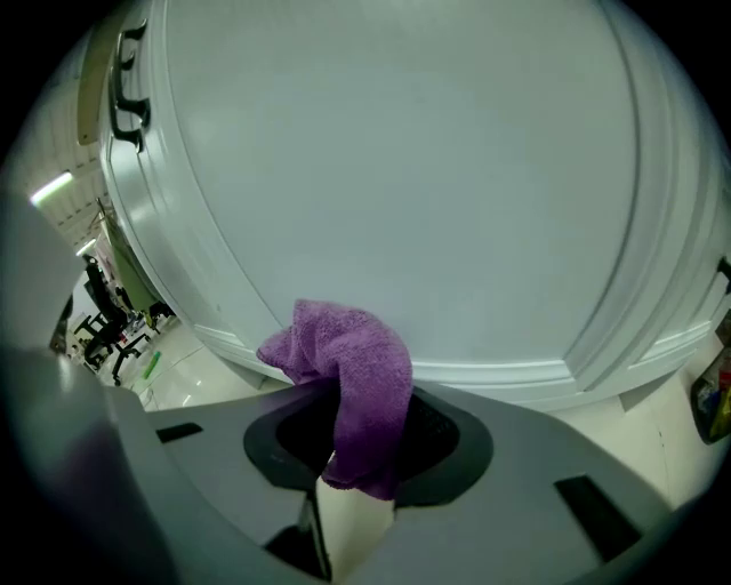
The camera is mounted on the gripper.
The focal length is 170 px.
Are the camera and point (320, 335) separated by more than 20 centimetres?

no

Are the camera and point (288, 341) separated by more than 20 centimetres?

no

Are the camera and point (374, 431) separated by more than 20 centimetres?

no

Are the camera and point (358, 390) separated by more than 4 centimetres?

yes

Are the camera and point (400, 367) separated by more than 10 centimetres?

no

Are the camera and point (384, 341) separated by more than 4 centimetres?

yes

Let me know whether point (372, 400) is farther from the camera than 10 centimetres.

no

